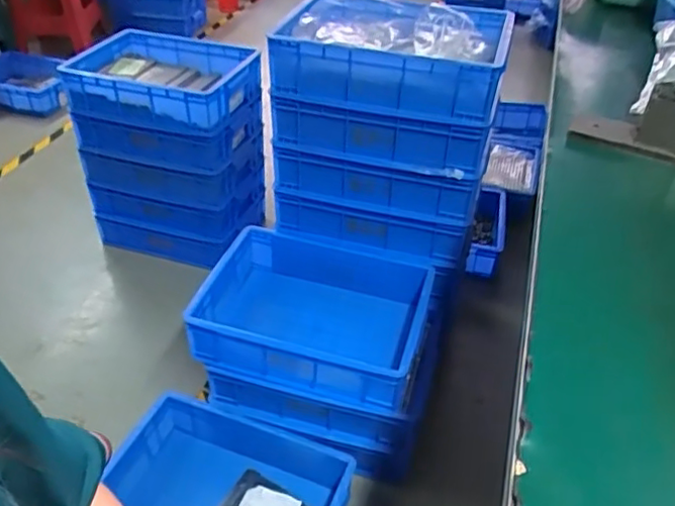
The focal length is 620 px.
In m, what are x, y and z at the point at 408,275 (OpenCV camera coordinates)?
(0.143, 0.045, 1.254)

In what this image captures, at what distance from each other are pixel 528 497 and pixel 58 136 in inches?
86.42

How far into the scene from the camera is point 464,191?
3.677 feet

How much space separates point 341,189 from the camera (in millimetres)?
1213

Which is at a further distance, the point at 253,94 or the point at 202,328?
the point at 253,94

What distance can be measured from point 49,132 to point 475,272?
1587 mm

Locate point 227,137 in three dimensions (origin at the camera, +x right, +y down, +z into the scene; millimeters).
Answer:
(-261, -274, 1472)

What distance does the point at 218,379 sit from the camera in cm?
115.9

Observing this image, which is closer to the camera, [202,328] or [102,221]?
[202,328]

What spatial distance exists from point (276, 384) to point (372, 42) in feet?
2.090

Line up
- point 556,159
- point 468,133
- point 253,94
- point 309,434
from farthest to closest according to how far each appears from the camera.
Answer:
1. point 253,94
2. point 309,434
3. point 468,133
4. point 556,159

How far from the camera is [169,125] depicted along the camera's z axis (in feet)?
4.711

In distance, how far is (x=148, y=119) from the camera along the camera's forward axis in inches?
56.76

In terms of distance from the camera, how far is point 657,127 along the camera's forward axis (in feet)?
2.275

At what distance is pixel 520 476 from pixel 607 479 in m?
0.054

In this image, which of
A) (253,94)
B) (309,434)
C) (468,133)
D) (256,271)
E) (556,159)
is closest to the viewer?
(556,159)

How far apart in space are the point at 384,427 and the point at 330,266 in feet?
1.155

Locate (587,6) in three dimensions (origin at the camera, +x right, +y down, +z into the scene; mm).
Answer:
(467, -461, 1167)

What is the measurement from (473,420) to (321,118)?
28.32 inches

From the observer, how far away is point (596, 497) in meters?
0.378

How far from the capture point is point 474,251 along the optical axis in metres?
1.621

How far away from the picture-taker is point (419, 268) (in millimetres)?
1242

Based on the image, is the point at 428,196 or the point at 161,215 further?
the point at 161,215
